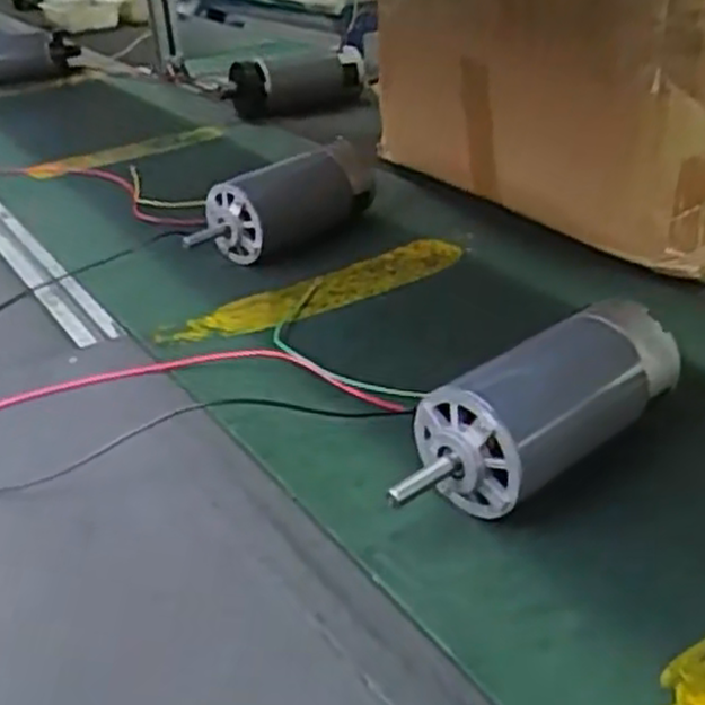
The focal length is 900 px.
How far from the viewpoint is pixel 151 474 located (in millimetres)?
582

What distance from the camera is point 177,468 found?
1.900ft

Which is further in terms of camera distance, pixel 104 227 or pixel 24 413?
pixel 104 227

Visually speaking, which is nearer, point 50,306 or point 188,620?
point 188,620

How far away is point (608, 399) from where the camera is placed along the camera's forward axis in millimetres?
566

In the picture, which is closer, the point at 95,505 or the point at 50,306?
the point at 95,505

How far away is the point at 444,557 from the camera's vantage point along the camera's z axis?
1.656 feet

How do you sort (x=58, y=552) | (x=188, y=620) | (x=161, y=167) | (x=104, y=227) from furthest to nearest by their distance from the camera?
(x=161, y=167) > (x=104, y=227) > (x=58, y=552) > (x=188, y=620)

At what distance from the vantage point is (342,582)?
0.483 meters

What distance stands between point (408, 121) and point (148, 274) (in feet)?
1.207

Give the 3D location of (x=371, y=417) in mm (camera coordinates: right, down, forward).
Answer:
(13, 45, 615)

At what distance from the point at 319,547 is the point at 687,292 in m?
0.429

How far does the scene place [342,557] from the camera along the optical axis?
1.642 ft

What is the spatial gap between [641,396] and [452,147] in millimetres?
505

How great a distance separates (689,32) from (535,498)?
1.340ft

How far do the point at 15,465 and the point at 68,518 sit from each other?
0.238ft

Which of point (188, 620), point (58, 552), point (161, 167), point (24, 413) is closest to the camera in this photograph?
point (188, 620)

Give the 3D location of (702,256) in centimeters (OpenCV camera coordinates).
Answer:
(29.9, -8.2, 76.5)

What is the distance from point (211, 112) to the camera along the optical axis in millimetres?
1380

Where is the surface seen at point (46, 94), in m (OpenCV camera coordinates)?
(-0.557, -0.471, 1.638)

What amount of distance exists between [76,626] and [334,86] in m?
1.113

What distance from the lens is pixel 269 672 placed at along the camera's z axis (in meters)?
0.443

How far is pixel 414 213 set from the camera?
1.009 meters
